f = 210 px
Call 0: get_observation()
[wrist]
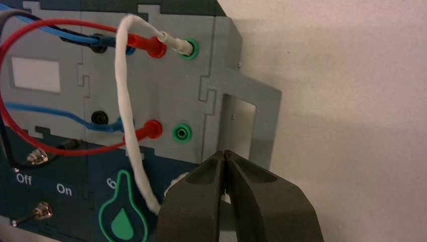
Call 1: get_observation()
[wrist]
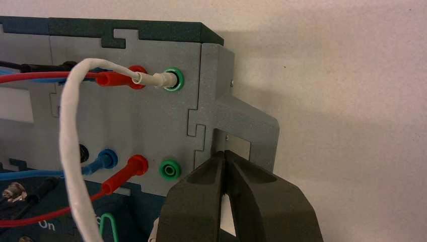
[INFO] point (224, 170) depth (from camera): 12.1 cm.
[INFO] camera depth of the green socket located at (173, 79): 11.6 cm.
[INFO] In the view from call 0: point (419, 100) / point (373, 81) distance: 4.0 cm.
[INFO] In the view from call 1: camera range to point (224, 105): 12.0 cm.
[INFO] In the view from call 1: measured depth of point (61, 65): 12.8 cm.
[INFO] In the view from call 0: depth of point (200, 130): 14.8 cm.
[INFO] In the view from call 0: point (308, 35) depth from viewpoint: 19.7 cm.
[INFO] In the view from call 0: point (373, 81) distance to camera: 19.1 cm.
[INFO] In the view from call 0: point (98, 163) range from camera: 17.6 cm.
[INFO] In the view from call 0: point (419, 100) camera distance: 18.5 cm.
